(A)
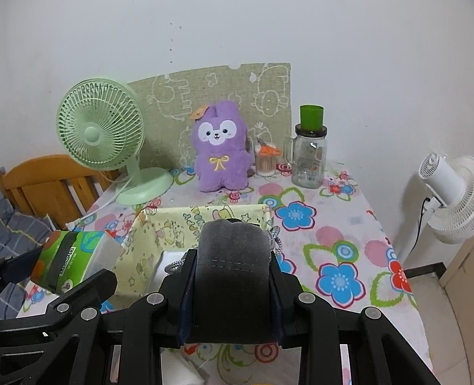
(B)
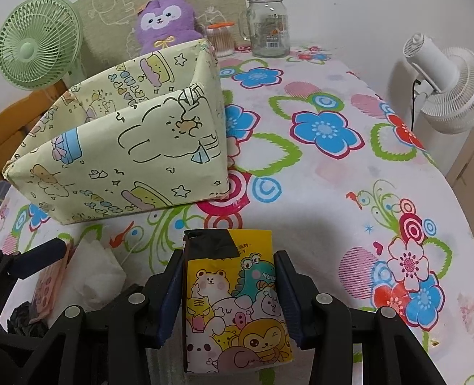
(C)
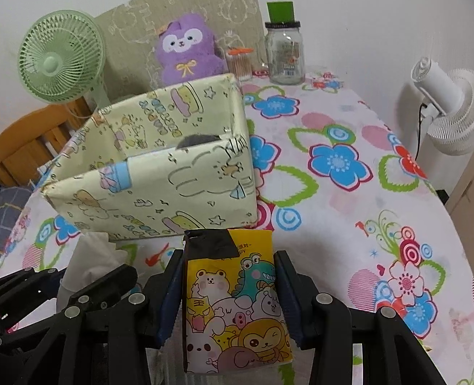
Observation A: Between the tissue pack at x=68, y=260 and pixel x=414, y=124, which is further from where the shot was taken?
The farther one is pixel x=414, y=124.
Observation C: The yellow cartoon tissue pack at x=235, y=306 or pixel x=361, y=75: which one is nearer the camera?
The yellow cartoon tissue pack at x=235, y=306, by the look of it.
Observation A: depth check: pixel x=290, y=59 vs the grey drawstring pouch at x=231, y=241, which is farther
Pixel x=290, y=59 lies farther out.
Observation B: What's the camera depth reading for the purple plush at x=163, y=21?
It's 13.2 inches away.
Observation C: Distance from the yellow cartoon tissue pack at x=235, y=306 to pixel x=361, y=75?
Just about 26.9 inches.
